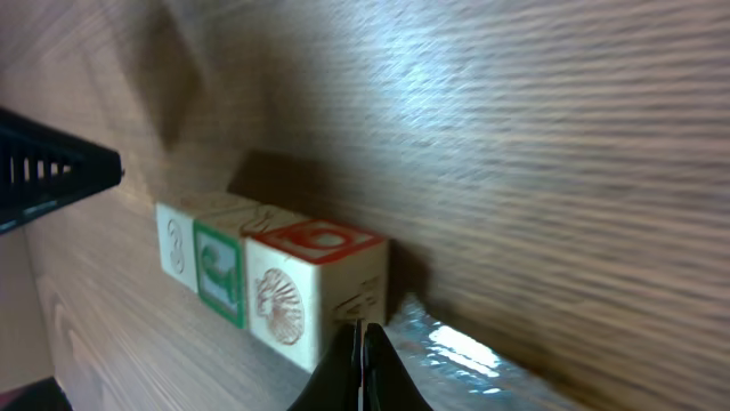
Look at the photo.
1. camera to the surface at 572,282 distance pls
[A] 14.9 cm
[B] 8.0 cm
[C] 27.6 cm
[B]
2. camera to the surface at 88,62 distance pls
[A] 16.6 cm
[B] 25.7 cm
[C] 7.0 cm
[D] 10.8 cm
[B]
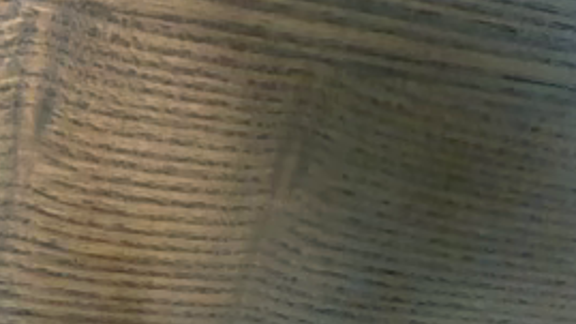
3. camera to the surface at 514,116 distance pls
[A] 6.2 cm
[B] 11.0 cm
[B]
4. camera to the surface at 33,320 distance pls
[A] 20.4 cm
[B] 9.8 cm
[B]
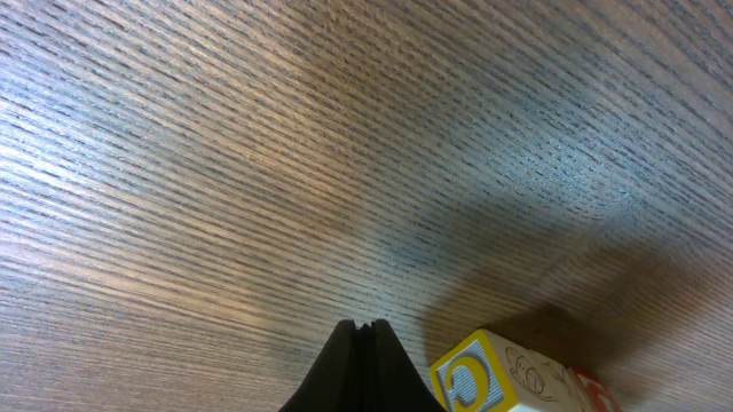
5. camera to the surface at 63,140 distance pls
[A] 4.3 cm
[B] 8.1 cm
[B]
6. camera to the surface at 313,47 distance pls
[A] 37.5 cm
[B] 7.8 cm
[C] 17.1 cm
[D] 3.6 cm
[B]
